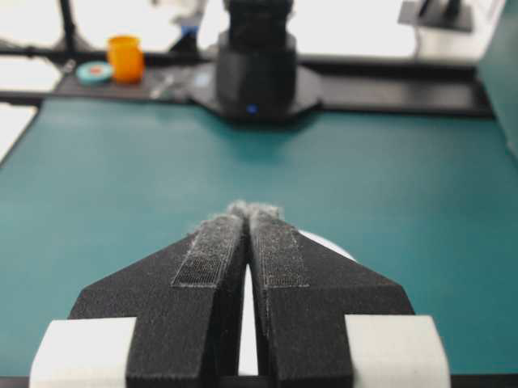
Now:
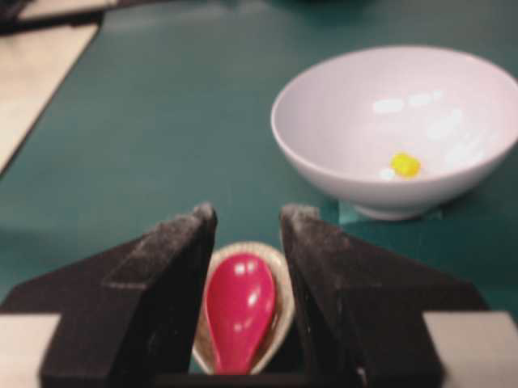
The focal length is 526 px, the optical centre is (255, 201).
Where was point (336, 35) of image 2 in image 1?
[252, 174]
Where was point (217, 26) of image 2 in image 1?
[149, 139]
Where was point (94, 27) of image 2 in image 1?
[31, 113]
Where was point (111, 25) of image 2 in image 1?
[48, 116]
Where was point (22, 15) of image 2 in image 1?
out of view
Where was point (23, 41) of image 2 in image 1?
out of view
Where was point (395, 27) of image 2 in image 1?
[302, 176]
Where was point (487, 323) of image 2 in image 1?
on the gripper
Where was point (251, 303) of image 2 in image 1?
out of view
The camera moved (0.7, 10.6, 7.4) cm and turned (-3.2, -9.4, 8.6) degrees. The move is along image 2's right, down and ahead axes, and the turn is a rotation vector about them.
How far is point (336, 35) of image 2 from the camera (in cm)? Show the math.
Match in image 1: (252, 174)
Lens distortion: small
Without the rotation = (252, 174) rotated by (3.2, 9.4, -8.6) degrees = (333, 138)
Parallax in y = 138 − 35 = 103 px
Pixels from centre = 138 − 201 = -63 px
Depth = (focal length × move down − pixels from centre × move ahead) / parallax = (526 × 10.6 − (-63) × 7.4) / 103 = (5575.6 − (-466.2)) / 103 = 6041.8 / 103 = 58.7 cm
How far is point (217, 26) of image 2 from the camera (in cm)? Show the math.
Match in image 1: (149, 139)
Lens distortion: small
Without the rotation = (149, 139) rotated by (3.2, 9.4, -8.6) degrees = (226, 121)
Parallax in y = 121 − 26 = 95 px
Pixels from centre = 121 − 201 = -80 px
Depth = (focal length × move down − pixels from centre × move ahead) / parallax = (526 × 10.6 − (-80) × 7.4) / 95 = (5575.6 − (-592)) / 95 = 6167.6 / 95 = 64.9 cm
